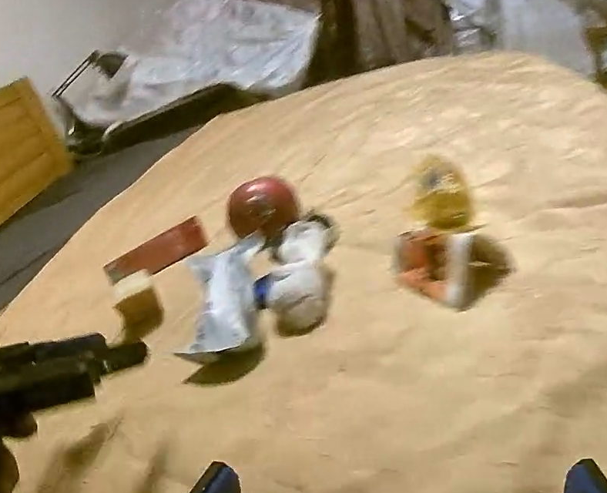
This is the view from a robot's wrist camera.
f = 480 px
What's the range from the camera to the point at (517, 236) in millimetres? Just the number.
362
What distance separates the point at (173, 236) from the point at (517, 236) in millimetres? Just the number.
375
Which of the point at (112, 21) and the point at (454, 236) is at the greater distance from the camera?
point at (112, 21)
